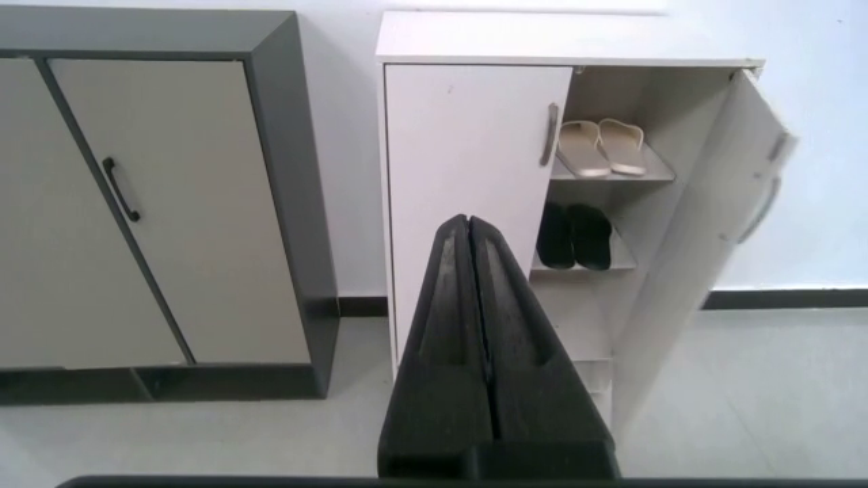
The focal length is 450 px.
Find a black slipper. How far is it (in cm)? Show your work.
Location: (592, 225)
Edge pixels: (571, 237), (609, 237)
Span in the image = 609 - 571 = 38 px
Real span: about 7.4 cm
Distance = focal length * real span / span in the image = 450 * 7.4 / 38 = 87.6 cm
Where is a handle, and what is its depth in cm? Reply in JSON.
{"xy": [133, 216], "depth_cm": 67.7}
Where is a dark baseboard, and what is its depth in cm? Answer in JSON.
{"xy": [752, 298], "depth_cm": 122.8}
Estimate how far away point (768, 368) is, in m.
1.08
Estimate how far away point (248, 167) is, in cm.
63.3
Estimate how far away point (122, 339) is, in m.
0.86
